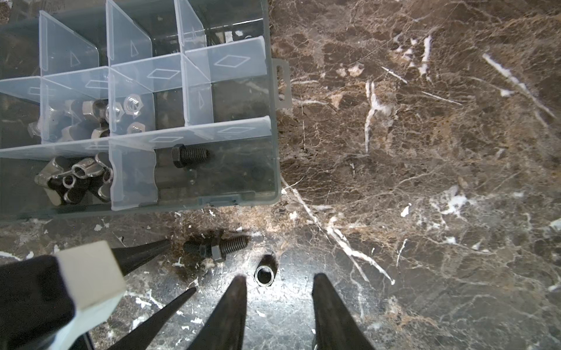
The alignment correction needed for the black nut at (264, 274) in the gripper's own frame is 17 millimetres to the left and 93 millimetres down.
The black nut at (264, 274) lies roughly 122 millimetres from the fingertips.
